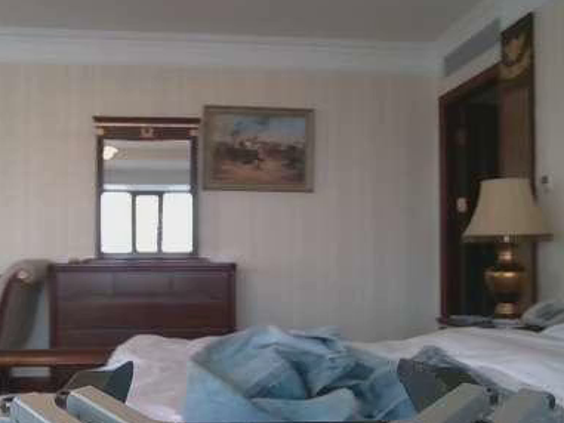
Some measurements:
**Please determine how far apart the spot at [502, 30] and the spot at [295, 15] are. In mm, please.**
Approx. 1267 mm

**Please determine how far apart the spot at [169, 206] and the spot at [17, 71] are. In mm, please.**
Approx. 1400 mm

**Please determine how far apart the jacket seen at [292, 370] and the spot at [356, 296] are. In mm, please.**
Approx. 3570 mm

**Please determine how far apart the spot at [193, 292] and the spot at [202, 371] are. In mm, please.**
Approx. 2958 mm

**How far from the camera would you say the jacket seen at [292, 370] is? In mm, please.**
Approx. 782 mm

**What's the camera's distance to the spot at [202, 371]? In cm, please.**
Approx. 69.3 cm

